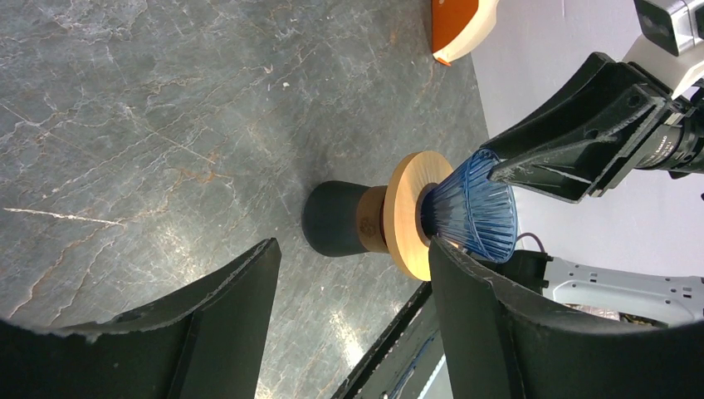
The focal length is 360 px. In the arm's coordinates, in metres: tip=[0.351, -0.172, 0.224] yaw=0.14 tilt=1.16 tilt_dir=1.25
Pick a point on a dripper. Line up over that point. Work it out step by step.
Dripper: pixel (475, 208)
Where the gripper would land: (169, 238)
Offset right in the picture ≈ 0.149 m
Offset up in the picture ≈ 0.022 m
Picture right, in the arm's axes = (cos(yaw), sin(yaw)) = (cos(0.14), sin(0.14)) = (0.990, 0.140)
Picture up, in the arm's axes = (-sin(yaw), cos(yaw)) = (-0.140, 0.990)
Move = offset right · picture right + offset up · picture up = 0.149 · (0.990, 0.140) + 0.022 · (-0.140, 0.990) = (0.144, 0.043) m
Goal = tip + move = (0.351, -0.172) + (0.144, 0.043) = (0.495, -0.129) m
Distance to move = √(0.144² + 0.043²) = 0.150 m
Lined up to begin with (within 0.02 m)? 0.150 ≥ 0.02, so no
